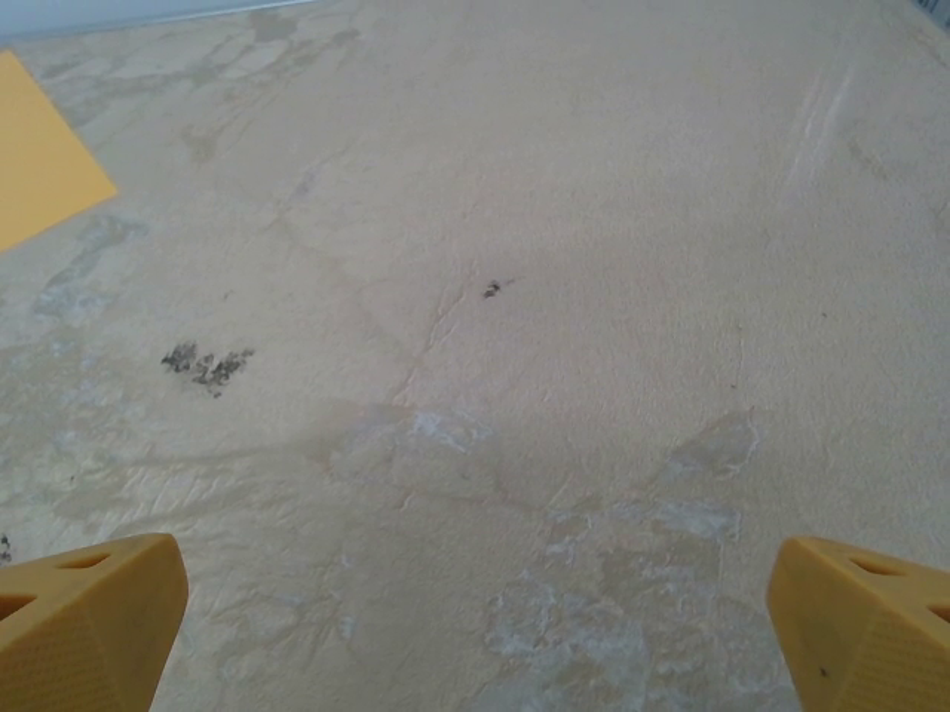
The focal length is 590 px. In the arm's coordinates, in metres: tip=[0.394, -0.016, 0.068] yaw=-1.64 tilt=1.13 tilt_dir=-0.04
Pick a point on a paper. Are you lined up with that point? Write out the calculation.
Paper: at (51, 178)
Where the gripper would land if lowered vertically: (496, 641)
Gap right in the picture: about -0.201 m
Gap up in the picture: about 0.197 m
Picture right, in the arm's axes = (cos(yaw), sin(yaw)) = (cos(-1.64), sin(-1.64)) = (-0.069, -0.998)
Picture up, in the arm's axes = (-sin(yaw), cos(yaw)) = (0.998, -0.069)
Move = gap right * picture right + gap up * picture up = -0.201 * (-0.069, -0.998) + 0.197 * (0.998, -0.069) = (0.210, 0.187) m
Goal = tip + move = (0.394, -0.016) + (0.210, 0.187) = (0.604, 0.171) m
Length of the move = sqrt(0.210^2 + 0.187^2) = 0.281 m
Lined up (within 0.02 m)? 0.281 >= 0.02, so no
